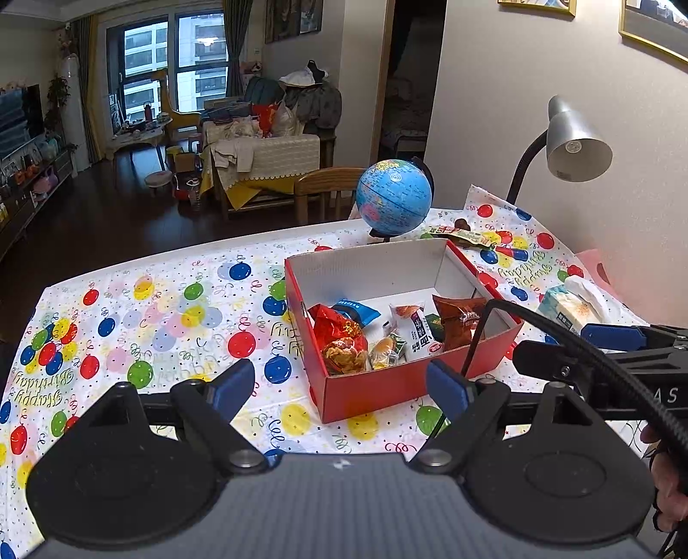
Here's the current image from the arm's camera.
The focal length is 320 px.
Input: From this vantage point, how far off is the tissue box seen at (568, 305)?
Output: 0.466 m
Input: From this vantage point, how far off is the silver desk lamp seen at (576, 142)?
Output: 0.429 m
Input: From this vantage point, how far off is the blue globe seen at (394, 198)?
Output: 0.508 m
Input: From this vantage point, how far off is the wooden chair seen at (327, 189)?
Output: 0.986 m
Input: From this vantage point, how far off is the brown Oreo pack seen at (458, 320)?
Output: 0.404 m
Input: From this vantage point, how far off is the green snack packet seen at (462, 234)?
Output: 0.695 m
